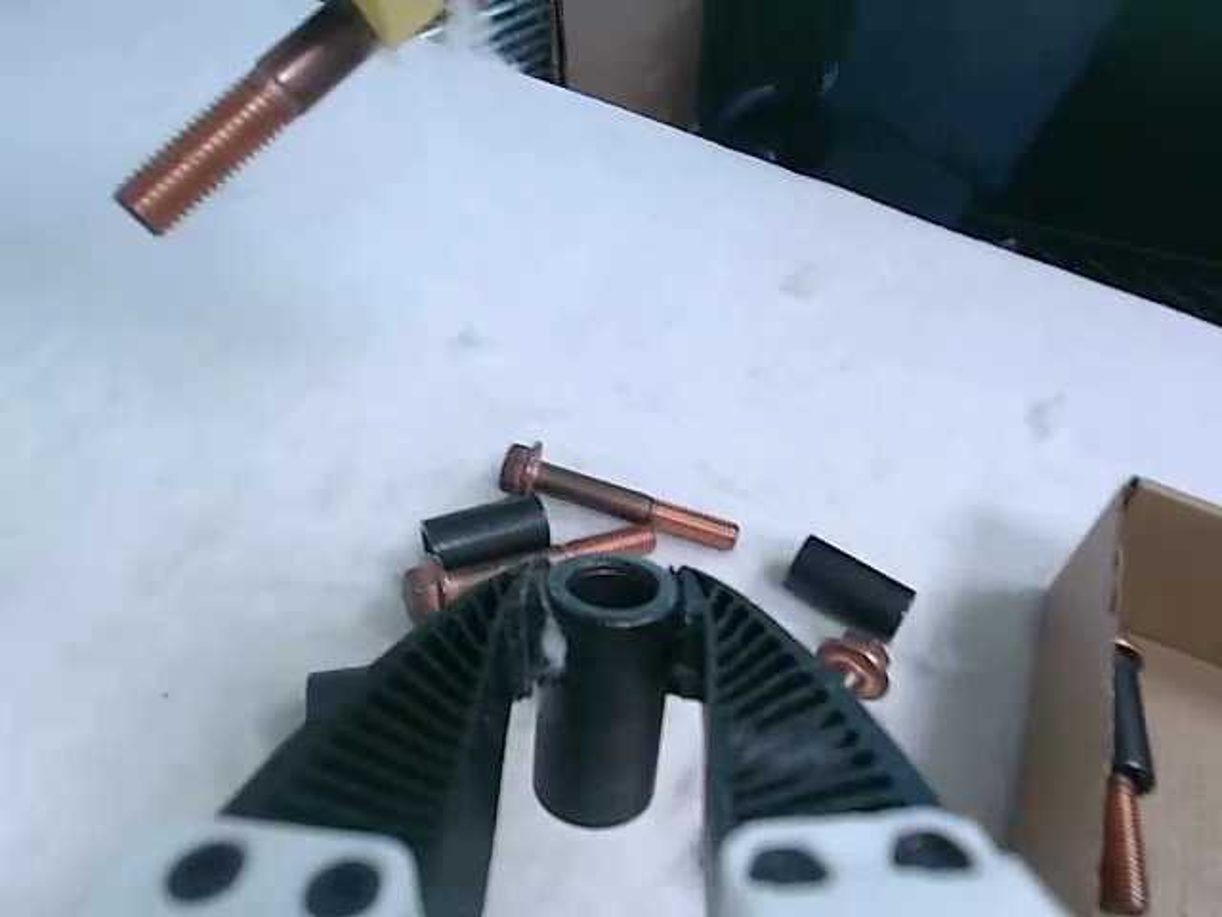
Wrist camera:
What's the overall length of the black cylindrical sleeve? Reply in plain English. Answer: The true length of the black cylindrical sleeve, not its pixel size, is 4.1 cm.
Measure the width of the black cylindrical sleeve from the image. Reply in plain English. Answer: To grasp the black cylindrical sleeve, the gripper must open about 1.8 cm.
